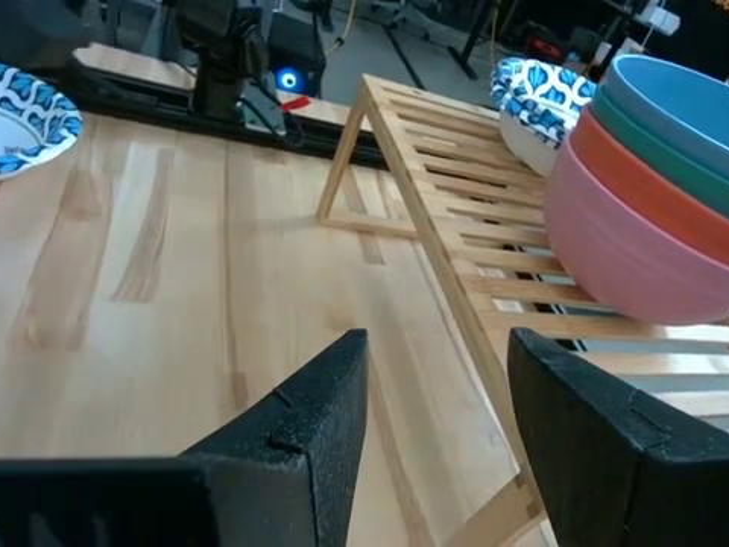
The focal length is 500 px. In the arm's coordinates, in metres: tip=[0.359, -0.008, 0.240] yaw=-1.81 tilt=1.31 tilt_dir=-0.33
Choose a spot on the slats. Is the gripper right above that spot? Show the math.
Slats: at (527, 289)
Where the gripper would land: below the image
Error right in the image ~ 0.093 m
Error up in the image ~ 0.155 m
Image right, in the arm's axes = (cos(yaw), sin(yaw)) = (cos(-1.81), sin(-1.81)) = (-0.237, -0.972)
Image up, in the arm's axes = (-sin(yaw), cos(yaw)) = (0.972, -0.237)
Move = error right * image right + error up * image up = 0.093 * (-0.237, -0.972) + 0.155 * (0.972, -0.237) = (0.129, -0.127) m
New position = tip + move = (0.359, -0.008) + (0.129, -0.127) = (0.488, -0.135) m
Length of the move = sqrt(0.129**2 + (-0.127)**2) = 0.181 m
Lined up (within 0.02 m)? 0.181 >= 0.02, so no
